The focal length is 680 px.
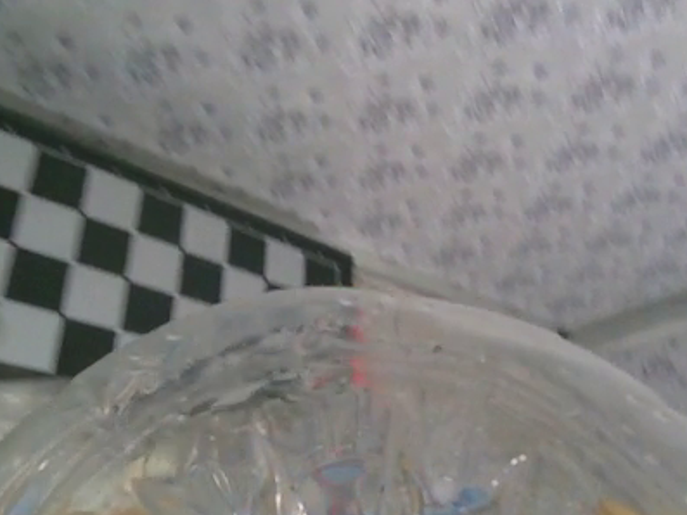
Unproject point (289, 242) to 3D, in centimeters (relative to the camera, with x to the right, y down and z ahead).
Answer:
(-4.8, -1.3, 61.3)

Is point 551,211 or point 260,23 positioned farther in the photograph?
point 551,211

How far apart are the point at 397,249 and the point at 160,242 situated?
321 millimetres

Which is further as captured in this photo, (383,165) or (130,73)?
(383,165)

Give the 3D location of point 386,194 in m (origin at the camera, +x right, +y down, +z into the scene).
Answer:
(0.042, -0.061, 0.671)

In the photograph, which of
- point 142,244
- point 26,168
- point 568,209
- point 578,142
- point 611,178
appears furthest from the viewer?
point 568,209

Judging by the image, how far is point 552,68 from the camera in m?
0.526

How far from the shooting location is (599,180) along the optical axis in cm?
66.0

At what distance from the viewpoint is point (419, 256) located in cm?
78.7

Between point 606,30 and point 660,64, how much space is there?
0.064 m

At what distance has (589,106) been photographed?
0.564m

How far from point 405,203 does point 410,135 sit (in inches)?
4.26

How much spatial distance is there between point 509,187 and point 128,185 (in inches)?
14.06

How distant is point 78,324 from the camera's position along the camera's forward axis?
17.87 inches

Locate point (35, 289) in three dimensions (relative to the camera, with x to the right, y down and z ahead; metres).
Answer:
(-0.202, 0.021, 0.444)

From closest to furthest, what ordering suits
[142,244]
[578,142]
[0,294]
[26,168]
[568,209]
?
[0,294] < [26,168] < [142,244] < [578,142] < [568,209]

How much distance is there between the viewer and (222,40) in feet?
1.617

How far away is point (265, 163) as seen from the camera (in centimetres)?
62.2

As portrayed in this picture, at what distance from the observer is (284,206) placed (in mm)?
685

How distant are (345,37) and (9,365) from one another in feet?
1.033

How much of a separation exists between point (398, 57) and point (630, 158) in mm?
258

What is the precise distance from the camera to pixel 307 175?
640 mm

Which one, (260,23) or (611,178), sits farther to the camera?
(611,178)
